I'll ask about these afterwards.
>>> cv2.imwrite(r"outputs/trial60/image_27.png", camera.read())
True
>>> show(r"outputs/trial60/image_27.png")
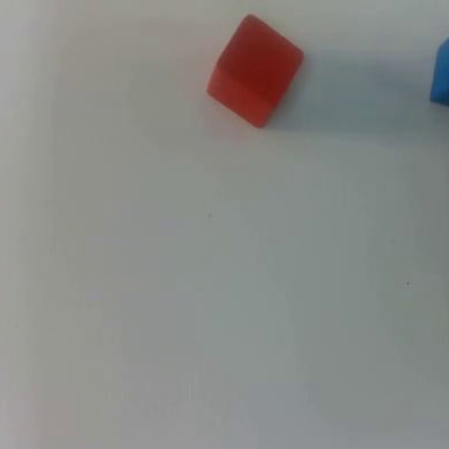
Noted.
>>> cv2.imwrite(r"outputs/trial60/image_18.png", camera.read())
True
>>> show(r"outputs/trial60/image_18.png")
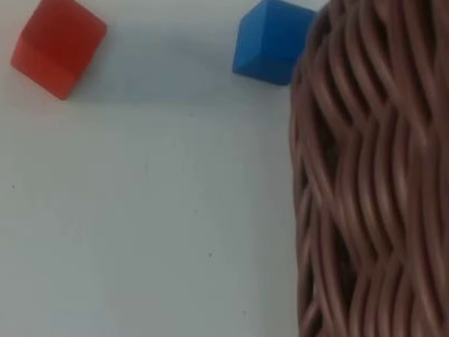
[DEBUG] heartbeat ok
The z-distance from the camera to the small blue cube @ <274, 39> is 327 mm.
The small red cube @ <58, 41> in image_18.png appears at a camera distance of 292 mm.
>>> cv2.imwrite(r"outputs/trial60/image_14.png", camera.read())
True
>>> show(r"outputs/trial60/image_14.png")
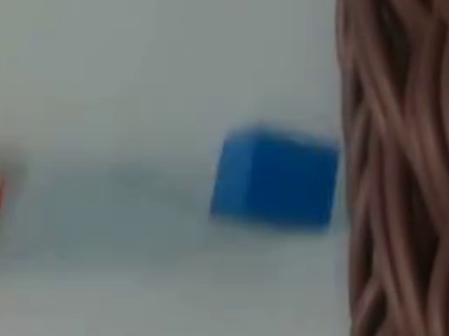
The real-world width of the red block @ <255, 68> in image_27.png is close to 30 mm.
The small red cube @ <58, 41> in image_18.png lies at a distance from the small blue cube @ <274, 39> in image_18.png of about 104 mm.
